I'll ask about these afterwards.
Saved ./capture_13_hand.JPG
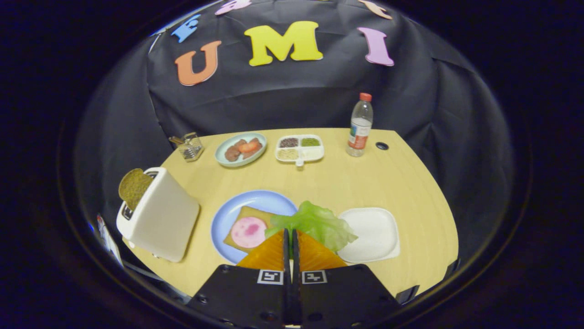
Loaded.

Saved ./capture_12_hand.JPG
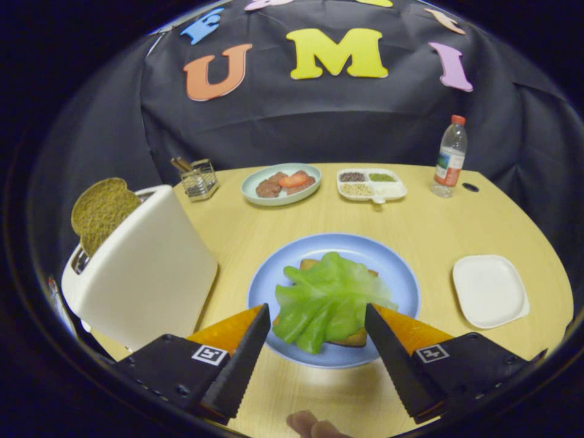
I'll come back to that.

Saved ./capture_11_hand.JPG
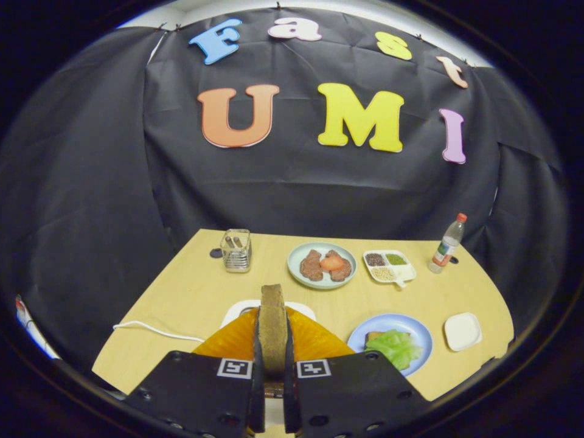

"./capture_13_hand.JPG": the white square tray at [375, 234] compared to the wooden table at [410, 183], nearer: white square tray
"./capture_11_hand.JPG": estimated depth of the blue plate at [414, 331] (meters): 0.285
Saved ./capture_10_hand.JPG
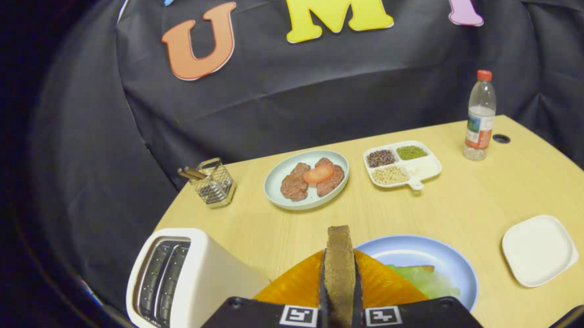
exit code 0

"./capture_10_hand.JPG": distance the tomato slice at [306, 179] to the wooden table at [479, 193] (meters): 0.355
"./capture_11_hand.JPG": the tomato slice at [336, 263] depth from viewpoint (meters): 0.531
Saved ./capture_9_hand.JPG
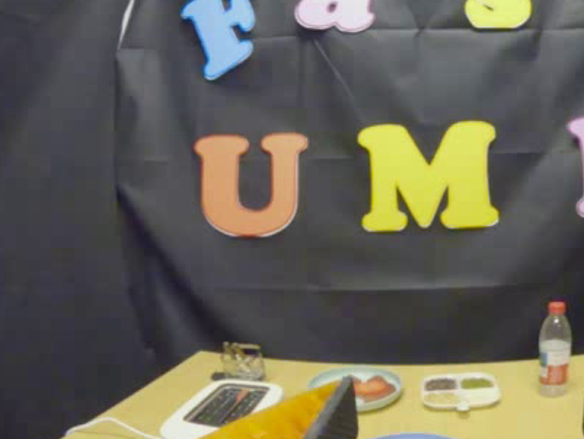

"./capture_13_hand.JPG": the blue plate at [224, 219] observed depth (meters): 0.285
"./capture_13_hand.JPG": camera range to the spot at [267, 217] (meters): 0.256
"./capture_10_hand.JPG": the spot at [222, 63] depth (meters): 0.619
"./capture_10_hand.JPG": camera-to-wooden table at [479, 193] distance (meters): 0.259
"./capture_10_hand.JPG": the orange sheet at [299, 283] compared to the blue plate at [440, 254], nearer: orange sheet
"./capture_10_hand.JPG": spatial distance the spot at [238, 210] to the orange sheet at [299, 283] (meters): 0.394
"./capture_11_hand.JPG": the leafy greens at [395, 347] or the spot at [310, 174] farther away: spot at [310, 174]
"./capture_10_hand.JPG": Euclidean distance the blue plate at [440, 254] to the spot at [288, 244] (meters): 0.239
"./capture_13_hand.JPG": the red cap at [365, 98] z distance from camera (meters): 0.317
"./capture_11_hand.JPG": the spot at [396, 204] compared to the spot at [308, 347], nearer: spot at [308, 347]
